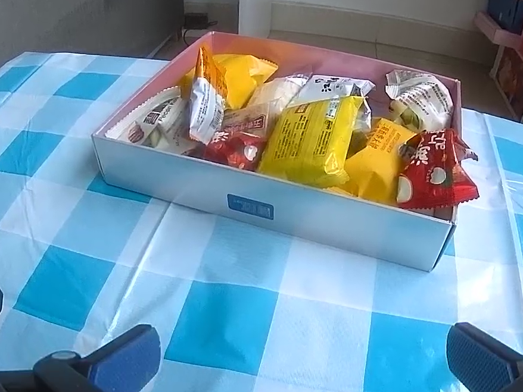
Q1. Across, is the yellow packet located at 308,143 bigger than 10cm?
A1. No

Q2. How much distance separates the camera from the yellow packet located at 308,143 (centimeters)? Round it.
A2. 27cm from the camera.

